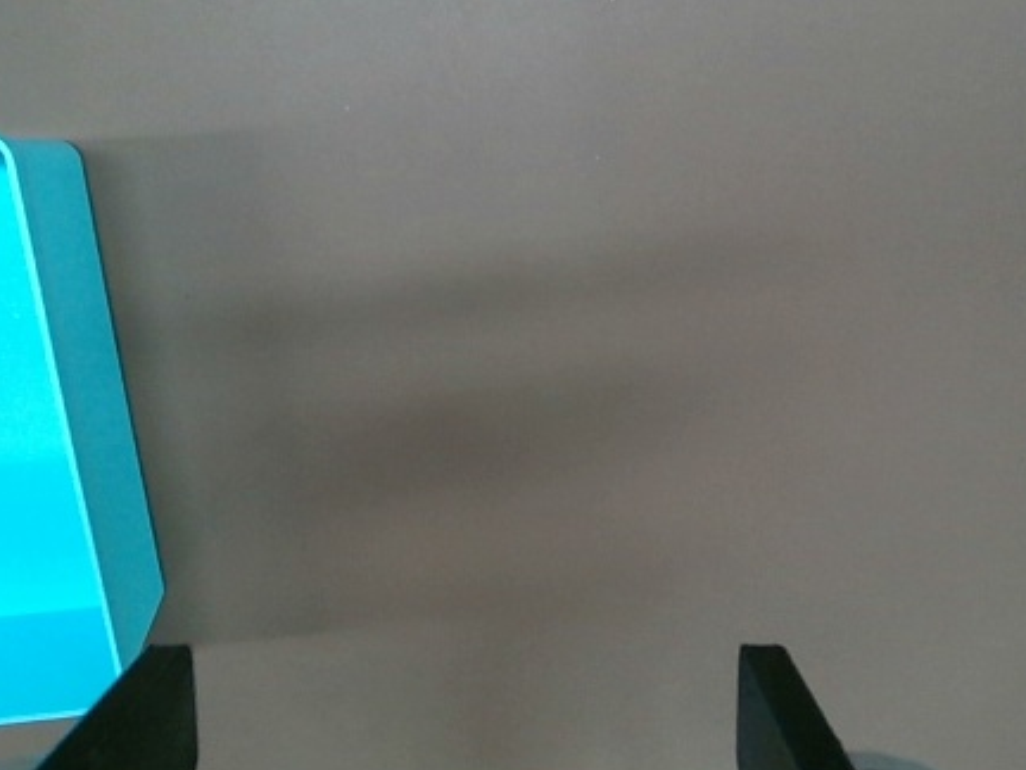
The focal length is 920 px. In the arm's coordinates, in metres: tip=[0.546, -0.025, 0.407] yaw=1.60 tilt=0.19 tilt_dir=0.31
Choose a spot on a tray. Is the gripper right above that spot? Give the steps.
Tray: pixel (93, 374)
Going straight down, the gripper lands at: (473, 236)
Error right in the image ≈ -0.218 m
Error up in the image ≈ -0.063 m
Image right, in the arm's axes = (cos(yaw), sin(yaw)) = (cos(1.60), sin(1.60)) = (-0.029, 1.000)
Image up, in the arm's axes = (-sin(yaw), cos(yaw)) = (-1.000, -0.029)
Move = error right × image right + error up × image up = -0.218 × (-0.029, 1.000) + (-0.063) × (-1.000, -0.029) = (0.069, -0.216) m
New position = tip + move = (0.546, -0.025) + (0.069, -0.216) = (0.615, -0.241) m
Distance to move = √(0.069² + (-0.216)²) = 0.227 m
Lined up (within 0.02 m)? 0.227 ≥ 0.02, so no
